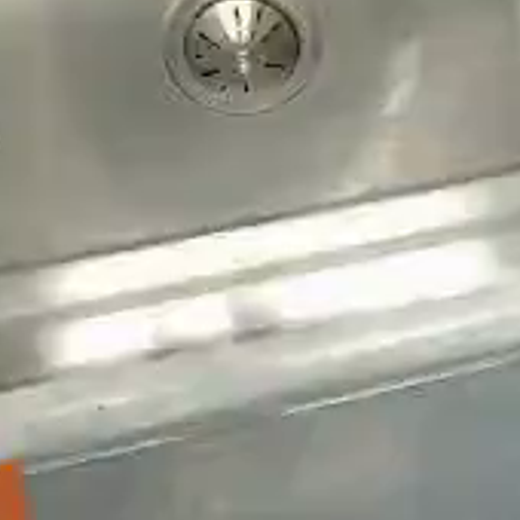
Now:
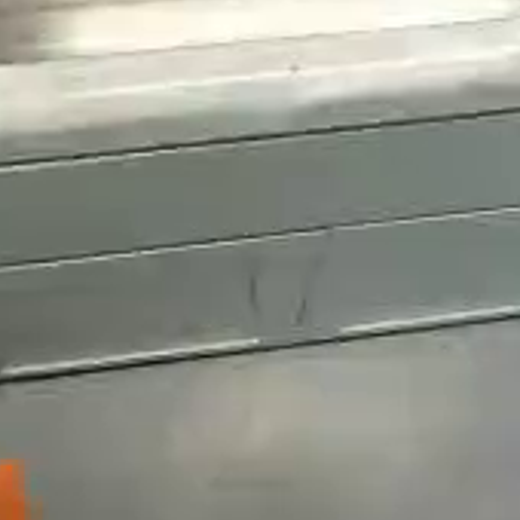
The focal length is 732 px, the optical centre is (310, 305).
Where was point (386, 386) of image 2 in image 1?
[342, 453]
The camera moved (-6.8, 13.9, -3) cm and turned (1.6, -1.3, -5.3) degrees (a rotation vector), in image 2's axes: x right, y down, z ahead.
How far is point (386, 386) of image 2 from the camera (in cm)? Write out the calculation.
In image 1: (342, 453)
Lens distortion: small
Corrected for the turn = (342, 453) rotated by (-1.6, 1.3, 5.3) degrees = (344, 478)
Shift in y = 478 − 386 = 92 px
Pixels from centre = 478 − 305 = 173 px
Depth = (focal length × move down − pixels from centre × move ahead) ÷ shift = (732 × 13.9 − 173 × (-3)) ÷ 92 = (10174.8 − (-519)) ÷ 92 = 10693.8 ÷ 92 = 116.2 cm
